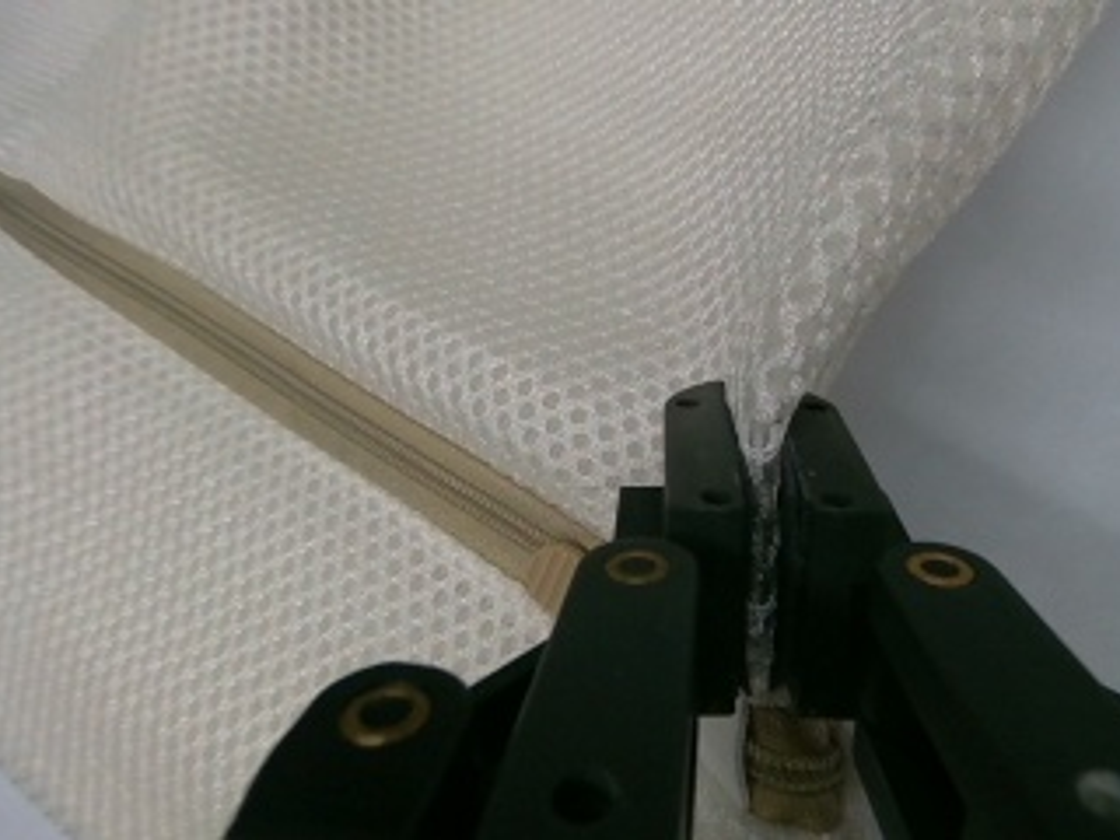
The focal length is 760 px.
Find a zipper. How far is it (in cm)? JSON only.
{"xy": [470, 498], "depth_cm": 15.8}
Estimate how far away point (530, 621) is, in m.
0.139
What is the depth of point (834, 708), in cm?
7.9
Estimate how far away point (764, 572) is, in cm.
8.8
